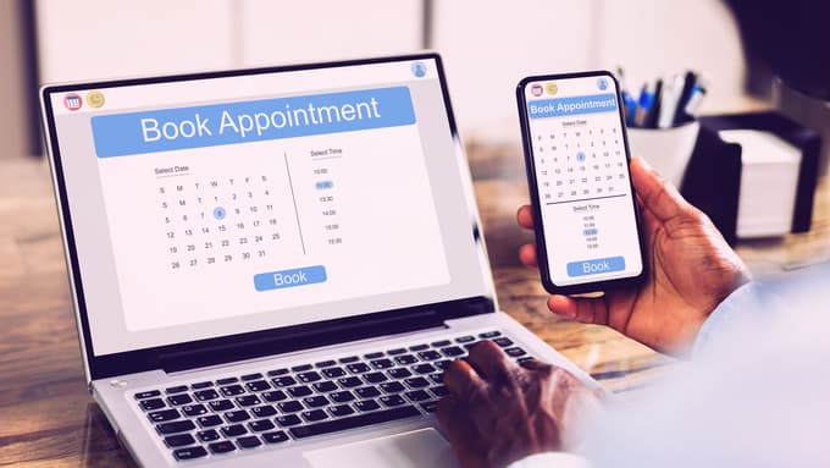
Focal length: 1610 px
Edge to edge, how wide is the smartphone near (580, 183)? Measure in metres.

about 0.08 metres

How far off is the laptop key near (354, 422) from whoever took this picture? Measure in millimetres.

about 1118 millimetres

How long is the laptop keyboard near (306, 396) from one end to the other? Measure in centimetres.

about 27 centimetres

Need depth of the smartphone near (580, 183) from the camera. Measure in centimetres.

about 126 centimetres

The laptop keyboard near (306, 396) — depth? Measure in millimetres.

about 1144 millimetres

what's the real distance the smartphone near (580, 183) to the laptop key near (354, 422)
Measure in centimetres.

about 28 centimetres

